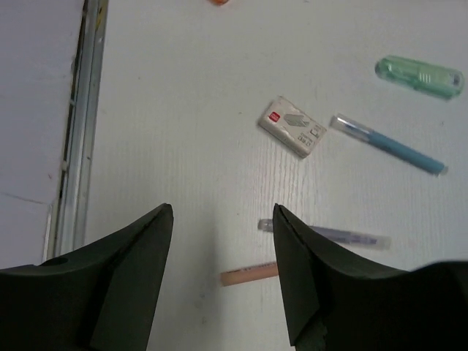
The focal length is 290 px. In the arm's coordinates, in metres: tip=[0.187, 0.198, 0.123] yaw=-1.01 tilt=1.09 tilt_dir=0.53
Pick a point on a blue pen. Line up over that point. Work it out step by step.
Blue pen: pixel (341, 123)
Spot straight below the gripper: (218, 222)
Error right in the image ≈ 0.118 m
Error up in the image ≈ 0.096 m
Image right, in the arm's axes = (cos(yaw), sin(yaw)) = (cos(-1.01), sin(-1.01)) = (0.532, -0.847)
Image up, in the arm's axes = (-sin(yaw), cos(yaw)) = (0.847, 0.532)
Move = error right · image right + error up · image up = 0.118 · (0.532, -0.847) + 0.096 · (0.847, 0.532) = (0.144, -0.049) m
New position = tip + move = (0.187, 0.198) + (0.144, -0.049) = (0.331, 0.149) m
Distance to move = √(0.144² + (-0.049)²) = 0.152 m
Lined up before the move (within 0.02 m)? 0.152 ≥ 0.02, so no
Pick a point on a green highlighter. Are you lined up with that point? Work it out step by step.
Green highlighter: pixel (437, 80)
Spot straight below the gripper: (218, 222)
Error right in the image ≈ 0.216 m
Error up in the image ≈ 0.142 m
Image right, in the arm's axes = (cos(yaw), sin(yaw)) = (cos(-1.01), sin(-1.01)) = (0.532, -0.847)
Image up, in the arm's axes = (-sin(yaw), cos(yaw)) = (0.847, 0.532)
Move = error right · image right + error up · image up = 0.216 · (0.532, -0.847) + 0.142 · (0.847, 0.532) = (0.235, -0.107) m
New position = tip + move = (0.187, 0.198) + (0.235, -0.107) = (0.422, 0.091) m
Distance to move = √(0.235² + (-0.107)²) = 0.258 m
Lined up (within 0.02 m)? 0.258 ≥ 0.02, so no
